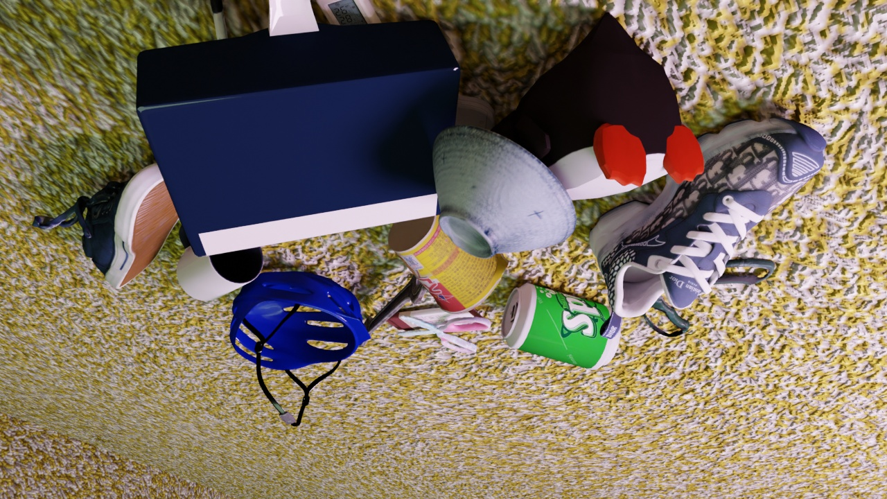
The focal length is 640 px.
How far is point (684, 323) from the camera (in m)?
0.791
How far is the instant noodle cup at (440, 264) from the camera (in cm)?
72.8
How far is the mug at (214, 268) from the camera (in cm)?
86.5
